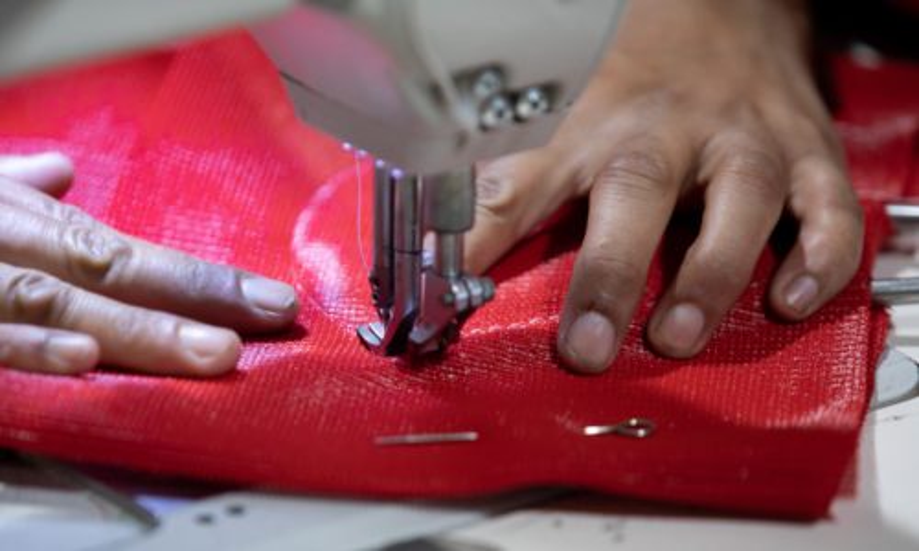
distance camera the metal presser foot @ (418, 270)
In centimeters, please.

49.6

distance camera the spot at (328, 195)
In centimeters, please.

60.5

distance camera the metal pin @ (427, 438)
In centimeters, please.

48.3

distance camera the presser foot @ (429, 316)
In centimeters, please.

49.9

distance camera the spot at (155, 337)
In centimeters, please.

49.9

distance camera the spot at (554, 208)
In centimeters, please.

58.3

